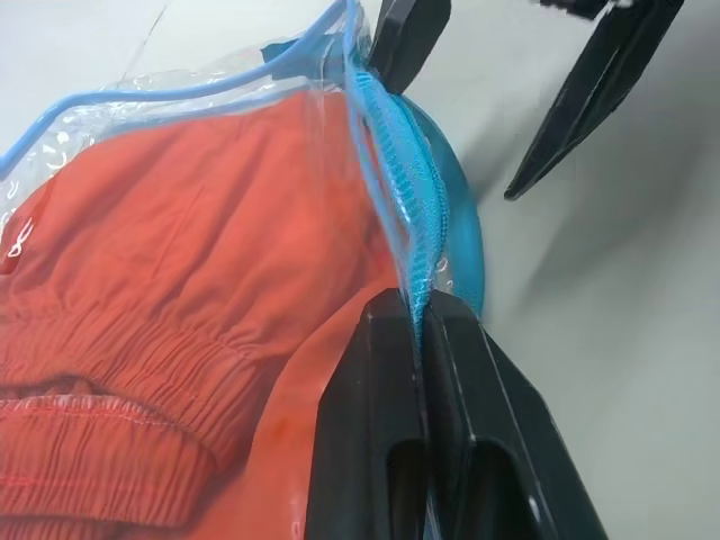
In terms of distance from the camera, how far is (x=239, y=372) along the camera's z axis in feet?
0.407

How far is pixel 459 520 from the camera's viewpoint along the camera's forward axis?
61 mm

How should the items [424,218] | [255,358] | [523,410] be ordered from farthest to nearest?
[255,358] → [424,218] → [523,410]

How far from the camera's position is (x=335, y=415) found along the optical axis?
61 millimetres

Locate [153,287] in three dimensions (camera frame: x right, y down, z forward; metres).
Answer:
(-0.070, 0.005, 0.150)

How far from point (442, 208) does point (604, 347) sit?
3.59 inches

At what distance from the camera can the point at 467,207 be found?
7.07 inches

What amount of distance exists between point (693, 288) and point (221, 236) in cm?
16.8

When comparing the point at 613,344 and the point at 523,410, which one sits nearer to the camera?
the point at 523,410

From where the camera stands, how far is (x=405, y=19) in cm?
13.6

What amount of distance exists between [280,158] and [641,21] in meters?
0.131

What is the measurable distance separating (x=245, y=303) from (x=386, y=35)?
9.6 centimetres

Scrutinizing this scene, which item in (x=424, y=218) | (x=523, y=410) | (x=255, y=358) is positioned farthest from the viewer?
(x=255, y=358)

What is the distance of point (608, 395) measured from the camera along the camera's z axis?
138 millimetres

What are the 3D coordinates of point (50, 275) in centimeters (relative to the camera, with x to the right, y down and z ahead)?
(-12.3, 0.1, 17.4)

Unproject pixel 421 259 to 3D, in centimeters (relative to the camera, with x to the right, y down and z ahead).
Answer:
(1.2, -0.2, 8.5)

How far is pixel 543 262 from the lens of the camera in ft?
0.547

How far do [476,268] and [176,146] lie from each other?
0.146 meters

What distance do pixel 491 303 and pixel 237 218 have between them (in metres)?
0.100

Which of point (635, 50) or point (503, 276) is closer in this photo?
point (635, 50)

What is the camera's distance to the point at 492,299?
0.164m

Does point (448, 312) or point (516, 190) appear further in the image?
point (516, 190)

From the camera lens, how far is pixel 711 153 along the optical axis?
0.174 meters
